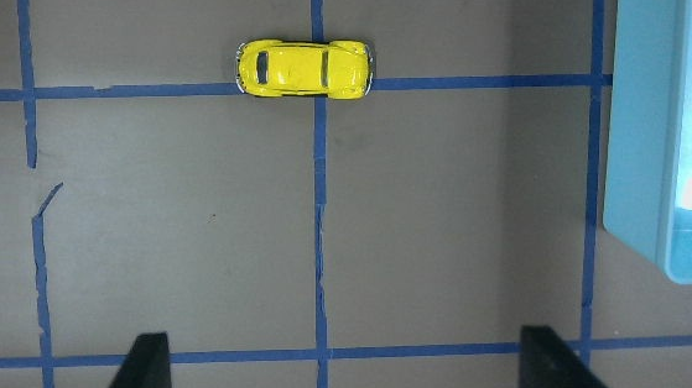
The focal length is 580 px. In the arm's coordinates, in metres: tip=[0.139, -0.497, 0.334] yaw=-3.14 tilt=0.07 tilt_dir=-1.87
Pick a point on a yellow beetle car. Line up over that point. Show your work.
Yellow beetle car: pixel (272, 67)
Where the gripper would land: (305, 183)
Error right in the image ≈ -0.025 m
Error up in the image ≈ 0.098 m
Image right, in the arm's axes = (cos(yaw), sin(yaw)) = (cos(-3.14), sin(-3.14)) = (-1.000, -0.002)
Image up, in the arm's axes = (-sin(yaw), cos(yaw)) = (0.002, -1.000)
Move = error right × image right + error up × image up = -0.025 × (-1.000, -0.002) + 0.098 × (0.002, -1.000) = (0.025, -0.098) m
New position = tip + move = (0.139, -0.497) + (0.025, -0.098) = (0.164, -0.595) m
Length of the move = √(0.025² + (-0.098)²) = 0.101 m
Lined up already (within 0.02 m)? 0.101 ≥ 0.02, so no
